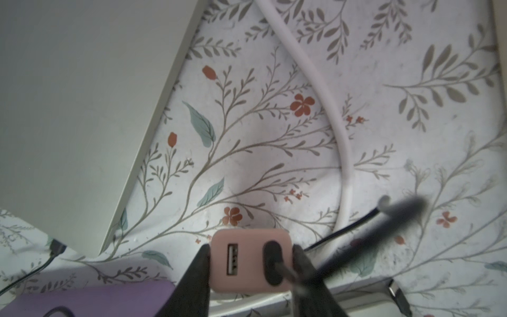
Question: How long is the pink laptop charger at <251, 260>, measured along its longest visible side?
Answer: Around 3.8cm

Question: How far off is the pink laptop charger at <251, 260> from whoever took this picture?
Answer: Around 8.2cm

